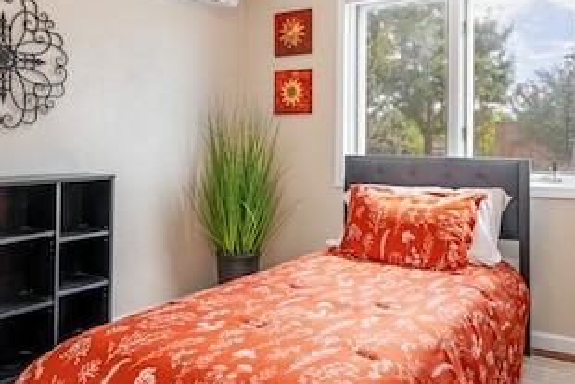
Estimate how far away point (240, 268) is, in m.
3.734
